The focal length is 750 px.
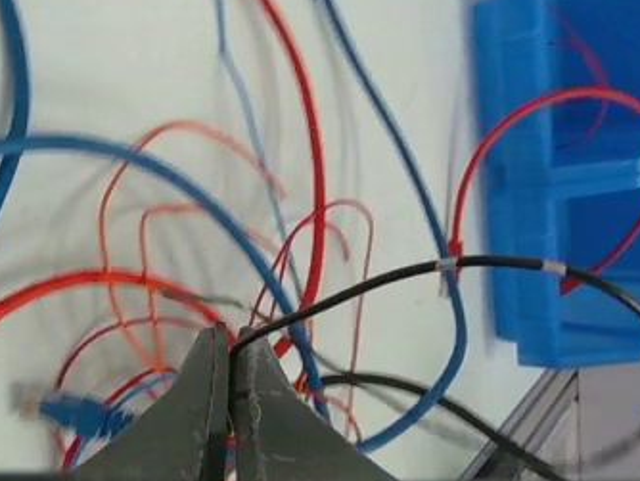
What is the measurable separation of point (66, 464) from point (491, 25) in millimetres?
451

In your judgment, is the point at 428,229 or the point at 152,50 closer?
the point at 152,50

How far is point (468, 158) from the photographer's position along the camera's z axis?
0.599 m

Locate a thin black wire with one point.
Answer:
(483, 261)

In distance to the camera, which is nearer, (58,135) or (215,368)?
(215,368)

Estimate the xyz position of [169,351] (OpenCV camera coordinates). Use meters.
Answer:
(-0.067, 0.049, 0.326)

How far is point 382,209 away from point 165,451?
0.409 m

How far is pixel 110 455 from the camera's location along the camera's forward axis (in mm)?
83

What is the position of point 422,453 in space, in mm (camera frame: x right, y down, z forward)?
(73, 154, 547)

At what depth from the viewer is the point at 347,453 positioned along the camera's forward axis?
85mm

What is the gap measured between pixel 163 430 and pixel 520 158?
1.761 feet

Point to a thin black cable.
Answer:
(386, 280)

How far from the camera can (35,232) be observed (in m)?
0.267

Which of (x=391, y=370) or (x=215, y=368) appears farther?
(x=391, y=370)

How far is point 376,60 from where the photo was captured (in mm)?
473

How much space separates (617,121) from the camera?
2.358 feet

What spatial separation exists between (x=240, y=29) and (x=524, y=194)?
0.314 meters

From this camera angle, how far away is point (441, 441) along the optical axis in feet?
1.888

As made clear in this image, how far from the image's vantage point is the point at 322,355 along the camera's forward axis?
0.433 metres
